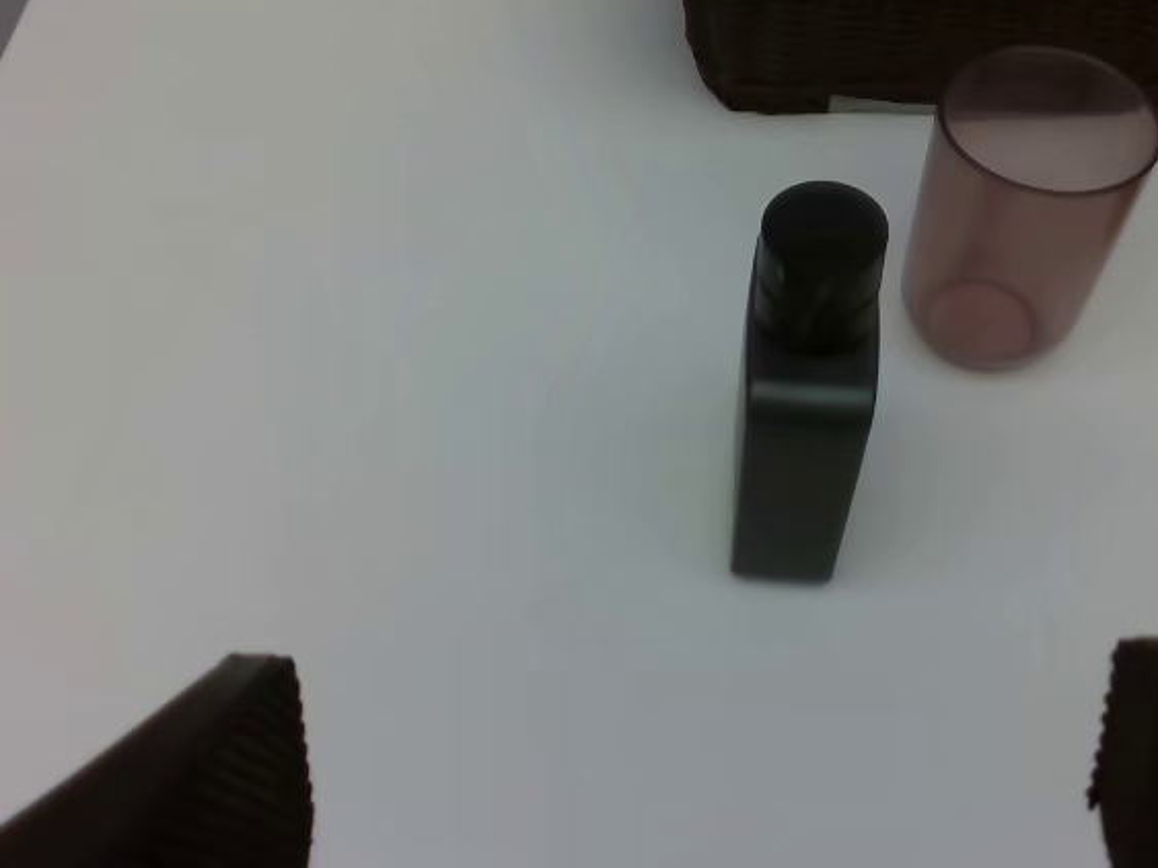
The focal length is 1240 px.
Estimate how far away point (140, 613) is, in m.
0.376
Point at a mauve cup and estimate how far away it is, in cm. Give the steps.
Location: (1043, 149)
Edges: (938, 350), (1085, 56)
Size in pixels = sqrt((1085 - 938)**2 + (350 - 56)**2) = 329 px
Real size ~ 10.6 cm
Distance from the camera = focal length * real size / size in pixels = 1240 * 10.6 / 329 = 40.0 cm
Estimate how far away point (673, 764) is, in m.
0.351
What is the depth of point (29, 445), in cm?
41.0
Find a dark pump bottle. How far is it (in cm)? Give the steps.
Location: (811, 317)
Edges: (743, 377), (874, 386)
Size in pixels = sqrt((874 - 743)**2 + (386 - 377)**2) = 131 px
Real size ~ 3.3 cm
Distance from the camera = focal length * real size / size in pixels = 1240 * 3.3 / 131 = 31.2 cm
